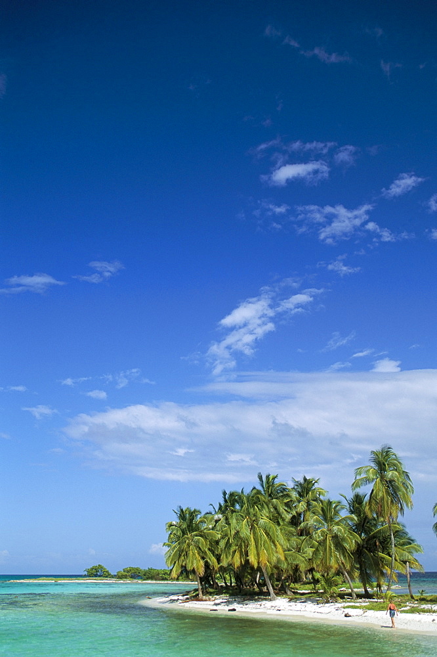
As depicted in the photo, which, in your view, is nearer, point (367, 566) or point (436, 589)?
point (367, 566)

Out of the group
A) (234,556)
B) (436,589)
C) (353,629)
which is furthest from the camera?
(436,589)

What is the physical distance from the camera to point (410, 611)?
32781 millimetres

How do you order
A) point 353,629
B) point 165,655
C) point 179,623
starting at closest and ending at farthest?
point 165,655
point 353,629
point 179,623

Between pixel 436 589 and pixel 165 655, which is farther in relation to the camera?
pixel 436 589

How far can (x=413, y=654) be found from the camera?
22469mm

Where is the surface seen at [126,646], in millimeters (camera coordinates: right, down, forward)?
(-5271, 18306, 27734)

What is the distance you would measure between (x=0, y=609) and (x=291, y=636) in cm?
4044

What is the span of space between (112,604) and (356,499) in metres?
32.5

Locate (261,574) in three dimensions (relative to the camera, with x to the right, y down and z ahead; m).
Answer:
(4.74, 27.10, 53.12)

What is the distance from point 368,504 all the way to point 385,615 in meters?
8.66

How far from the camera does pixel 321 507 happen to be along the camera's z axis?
39562 millimetres

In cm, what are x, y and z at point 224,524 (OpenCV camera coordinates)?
(64, 2008, 4938)

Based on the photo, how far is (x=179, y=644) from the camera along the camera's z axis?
2750 cm

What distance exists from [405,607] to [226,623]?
42.5 ft

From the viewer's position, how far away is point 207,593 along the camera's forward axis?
53969 millimetres

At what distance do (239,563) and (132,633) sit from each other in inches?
448

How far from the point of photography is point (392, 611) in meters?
29.1

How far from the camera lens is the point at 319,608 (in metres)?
37.5

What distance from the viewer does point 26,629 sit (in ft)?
121

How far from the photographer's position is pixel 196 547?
47469 millimetres

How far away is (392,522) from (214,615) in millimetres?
16608

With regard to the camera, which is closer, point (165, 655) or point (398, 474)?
point (165, 655)
